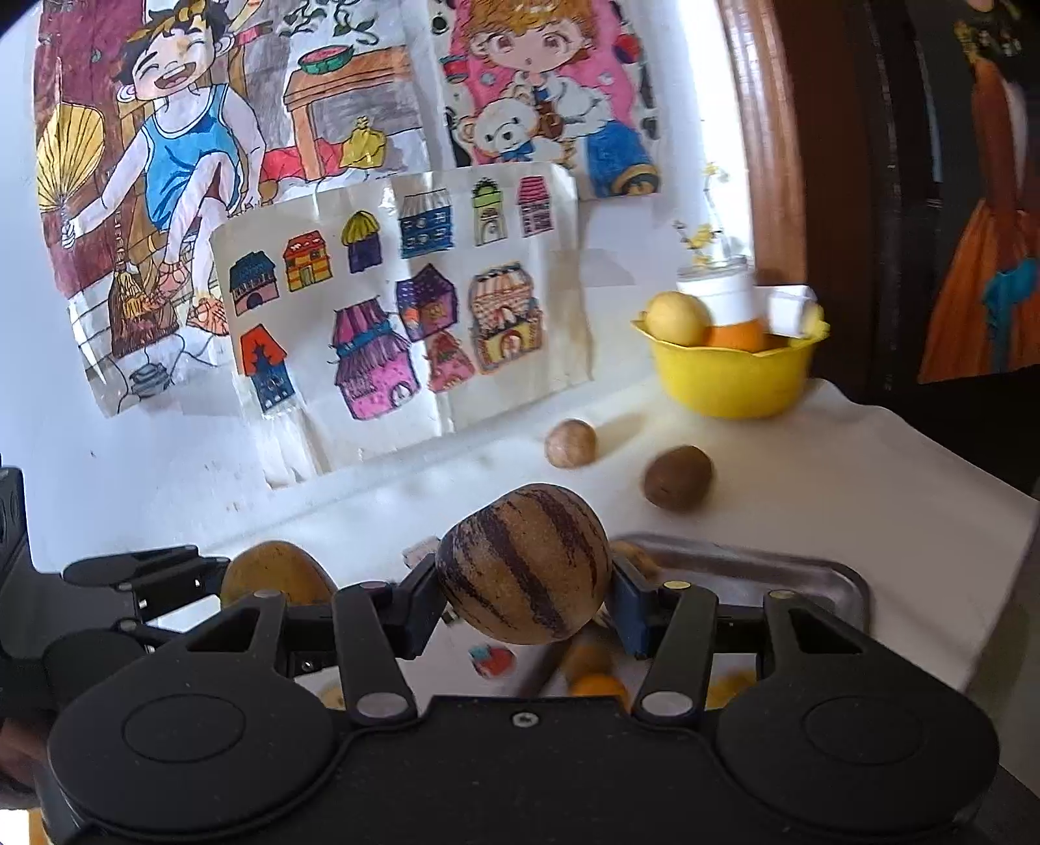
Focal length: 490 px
Tell me the width of the striped fruit near (525, 567) in the real world. Answer: around 4.3 centimeters
Looking at this photo, is the striped fruit near (525, 567) or the big yellow fruit near (676, 318) farther from where the picture was taken? Answer: the big yellow fruit
Depth to the yellow bowl, please. Answer: around 43.8 centimeters
